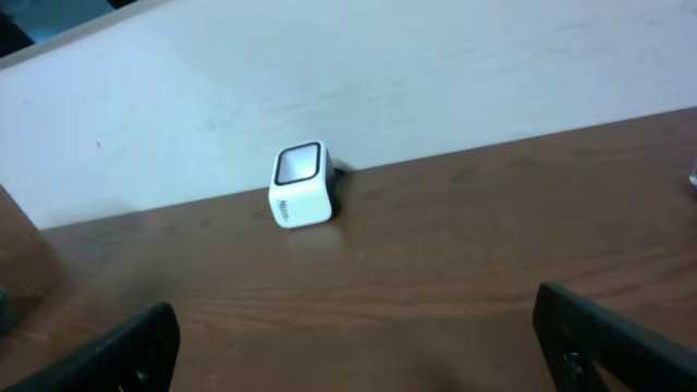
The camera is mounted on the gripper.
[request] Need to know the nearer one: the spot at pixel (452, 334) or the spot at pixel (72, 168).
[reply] spot at pixel (452, 334)
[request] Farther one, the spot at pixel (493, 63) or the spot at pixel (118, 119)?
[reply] spot at pixel (118, 119)
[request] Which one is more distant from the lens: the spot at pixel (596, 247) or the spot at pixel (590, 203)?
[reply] spot at pixel (590, 203)
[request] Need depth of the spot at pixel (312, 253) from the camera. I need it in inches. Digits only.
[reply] 18.1
